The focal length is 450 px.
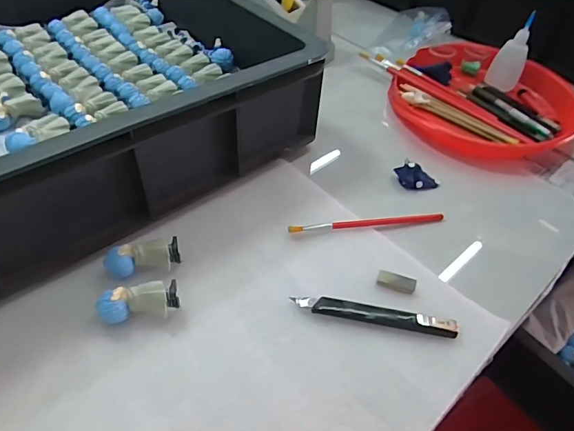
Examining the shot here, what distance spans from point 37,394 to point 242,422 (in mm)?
149

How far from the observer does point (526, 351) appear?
0.549 meters

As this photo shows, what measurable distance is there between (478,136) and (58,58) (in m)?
0.523

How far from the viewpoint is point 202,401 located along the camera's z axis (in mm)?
322

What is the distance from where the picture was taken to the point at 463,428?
87.3cm

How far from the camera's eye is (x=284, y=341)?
1.174 feet

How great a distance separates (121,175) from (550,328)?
623mm

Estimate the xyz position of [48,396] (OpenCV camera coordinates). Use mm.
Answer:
(-171, 130, 320)

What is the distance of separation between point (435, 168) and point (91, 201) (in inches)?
14.57

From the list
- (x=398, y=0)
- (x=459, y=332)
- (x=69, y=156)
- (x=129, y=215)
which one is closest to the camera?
(x=69, y=156)

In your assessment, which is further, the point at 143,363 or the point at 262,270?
the point at 262,270

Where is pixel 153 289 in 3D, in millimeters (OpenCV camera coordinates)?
(-106, 59, 355)

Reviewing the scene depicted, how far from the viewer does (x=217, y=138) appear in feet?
1.415

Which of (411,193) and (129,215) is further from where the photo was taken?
(411,193)

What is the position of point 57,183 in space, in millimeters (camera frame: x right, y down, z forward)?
(-179, -25, 349)

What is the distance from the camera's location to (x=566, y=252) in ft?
1.494

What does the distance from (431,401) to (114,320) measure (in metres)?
0.250

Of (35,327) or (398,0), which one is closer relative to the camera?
(35,327)

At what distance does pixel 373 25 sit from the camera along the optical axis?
2.618ft

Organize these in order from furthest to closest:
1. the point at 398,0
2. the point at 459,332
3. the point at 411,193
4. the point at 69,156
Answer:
the point at 398,0 > the point at 411,193 > the point at 459,332 > the point at 69,156

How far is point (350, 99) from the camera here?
630 millimetres

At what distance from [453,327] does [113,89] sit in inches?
16.81

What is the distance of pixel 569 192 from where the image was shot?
0.515 metres
